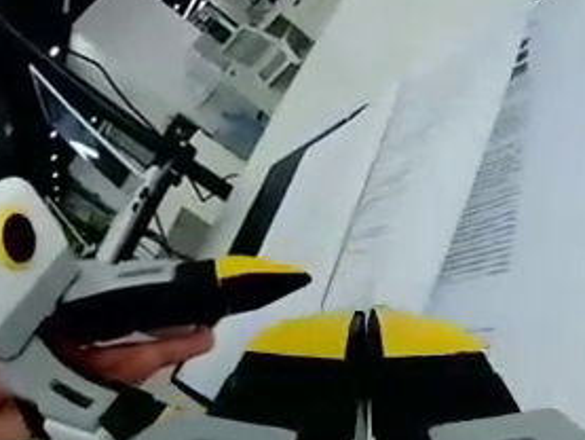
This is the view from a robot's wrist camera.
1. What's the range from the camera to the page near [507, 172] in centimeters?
19.7
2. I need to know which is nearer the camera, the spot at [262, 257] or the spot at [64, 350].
spot at [64, 350]
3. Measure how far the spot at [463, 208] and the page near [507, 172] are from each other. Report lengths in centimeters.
2.9
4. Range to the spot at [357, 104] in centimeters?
46.3
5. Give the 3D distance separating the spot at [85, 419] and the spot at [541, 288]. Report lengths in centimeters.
18.0
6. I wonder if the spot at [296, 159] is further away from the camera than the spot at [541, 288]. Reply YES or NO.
YES
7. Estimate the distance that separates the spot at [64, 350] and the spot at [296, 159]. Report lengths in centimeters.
37.9
